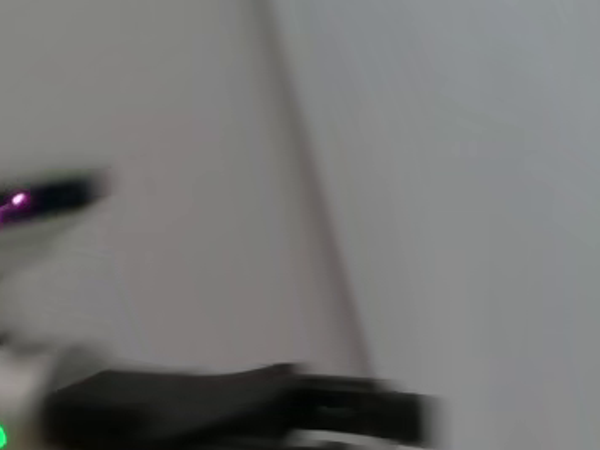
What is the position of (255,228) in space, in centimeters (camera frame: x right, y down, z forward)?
(-4.1, 0.3, 92.7)

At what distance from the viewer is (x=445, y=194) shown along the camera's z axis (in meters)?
0.81

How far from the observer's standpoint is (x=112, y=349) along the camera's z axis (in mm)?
862

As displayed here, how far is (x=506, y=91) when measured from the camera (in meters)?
0.73

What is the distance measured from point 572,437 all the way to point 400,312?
19.2 cm

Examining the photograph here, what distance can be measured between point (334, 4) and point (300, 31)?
0.06m

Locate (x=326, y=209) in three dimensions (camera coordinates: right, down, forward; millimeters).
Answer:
(24, -14, 958)

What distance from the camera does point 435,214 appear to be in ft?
2.71

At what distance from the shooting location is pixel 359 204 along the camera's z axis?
0.91 meters

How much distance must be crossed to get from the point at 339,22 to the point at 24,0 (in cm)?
26.8

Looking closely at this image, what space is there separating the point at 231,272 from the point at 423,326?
6.93 inches

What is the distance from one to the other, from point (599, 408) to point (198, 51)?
0.45 m

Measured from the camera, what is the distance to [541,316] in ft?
2.47

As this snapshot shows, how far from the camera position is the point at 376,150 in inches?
34.25

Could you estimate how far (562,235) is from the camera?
719 mm

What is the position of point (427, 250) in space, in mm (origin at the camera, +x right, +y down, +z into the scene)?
(104, 21, 843)

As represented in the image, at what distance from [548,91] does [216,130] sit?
1.066 feet

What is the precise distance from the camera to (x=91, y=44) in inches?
34.42
